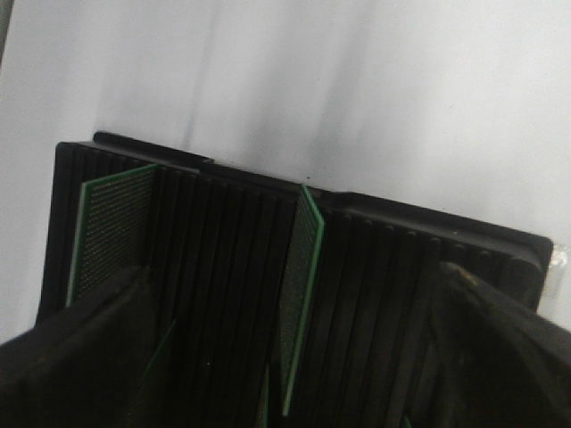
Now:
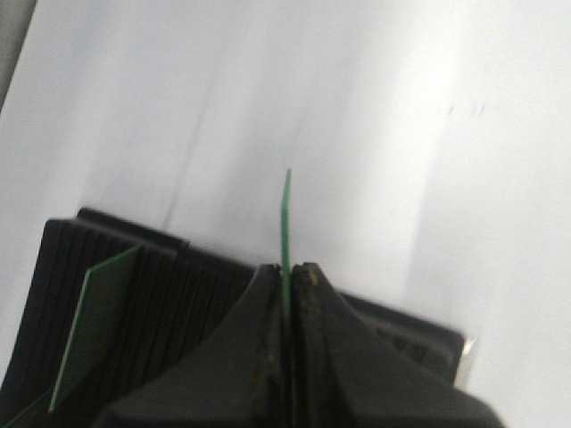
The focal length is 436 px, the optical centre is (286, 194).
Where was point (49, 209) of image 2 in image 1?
[63, 134]
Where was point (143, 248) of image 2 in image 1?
[160, 165]
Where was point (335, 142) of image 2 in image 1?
[378, 21]
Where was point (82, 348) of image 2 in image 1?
[95, 272]
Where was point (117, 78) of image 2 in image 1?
out of view
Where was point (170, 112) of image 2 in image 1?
[180, 12]
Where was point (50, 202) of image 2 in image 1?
[63, 128]
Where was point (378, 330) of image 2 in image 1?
[443, 239]
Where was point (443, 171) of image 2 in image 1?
[521, 41]
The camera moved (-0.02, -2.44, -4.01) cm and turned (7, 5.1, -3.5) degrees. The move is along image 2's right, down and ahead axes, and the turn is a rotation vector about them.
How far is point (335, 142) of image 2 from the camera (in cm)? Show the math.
Match in image 1: (378, 21)
Lens distortion: small
Without the rotation = (378, 21) rotated by (-7, -5.1, 3.5) degrees = (344, 87)
Parallax in y = 87 − 142 = -55 px
Pixels from centre = 87 − 194 = -107 px
Depth = (focal length × move down − pixels from centre × move ahead) / parallax = (436 × (-2.44) − (-107) × (-4.01)) / (-55) = (-1063.84 − 429.07) / (-55) = -1492.91 / (-55) = 27.1 cm
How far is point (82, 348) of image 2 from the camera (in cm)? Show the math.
Match in image 1: (95, 272)
Lens distortion: small
Without the rotation = (95, 272) rotated by (-7, -5.1, 3.5) degrees = (34, 319)
Parallax in x = 34 − 82 = -48 px
Pixels from centre = 34 − 286 = -252 px
Depth = (focal length × move right − pixels from centre × move ahead) / parallax = (436 × (-0.02) − (-252) × (-4.01)) / (-48) = (-8.72 − 1010.52) / (-48) = -1019.24 / (-48) = 21.2 cm
